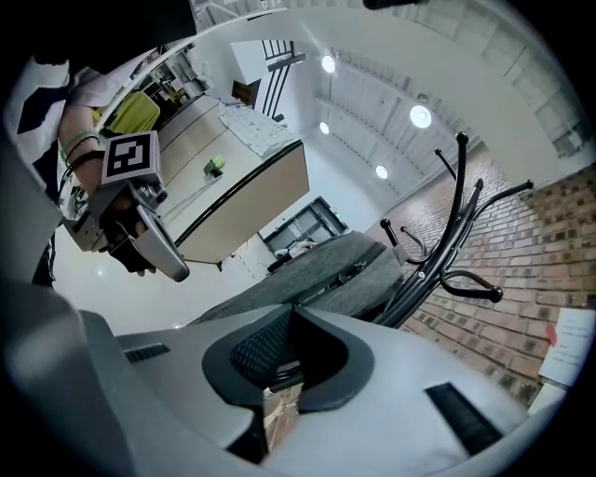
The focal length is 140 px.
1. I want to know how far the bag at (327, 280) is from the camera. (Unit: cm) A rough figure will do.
14 cm.
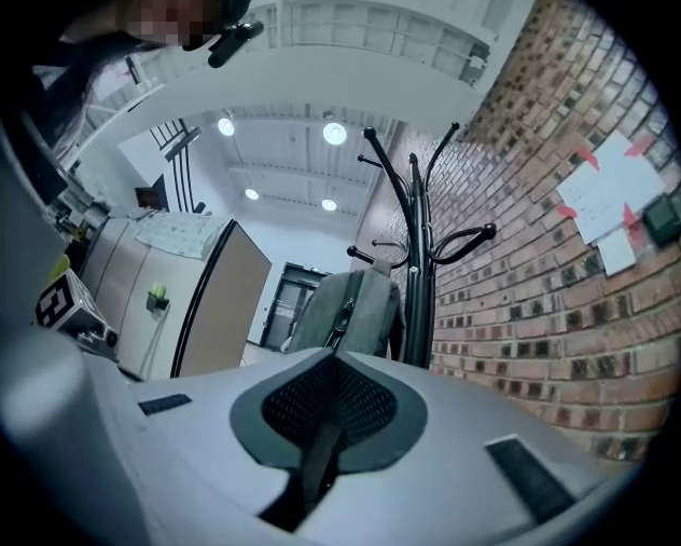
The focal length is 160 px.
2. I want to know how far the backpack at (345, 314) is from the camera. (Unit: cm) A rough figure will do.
16 cm.
